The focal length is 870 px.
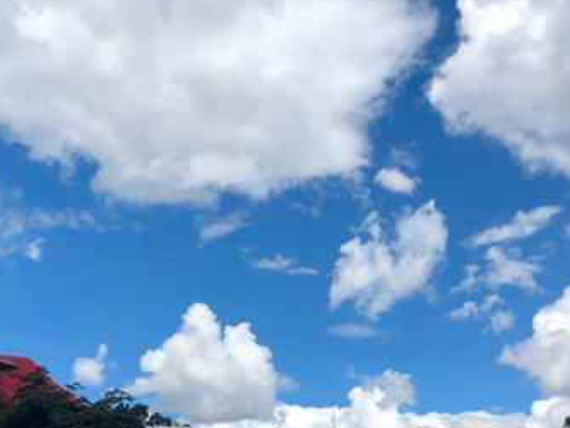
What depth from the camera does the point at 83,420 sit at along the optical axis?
78.0ft

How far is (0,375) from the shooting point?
3194 cm

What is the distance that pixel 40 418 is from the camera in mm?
23722

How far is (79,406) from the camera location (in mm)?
24451
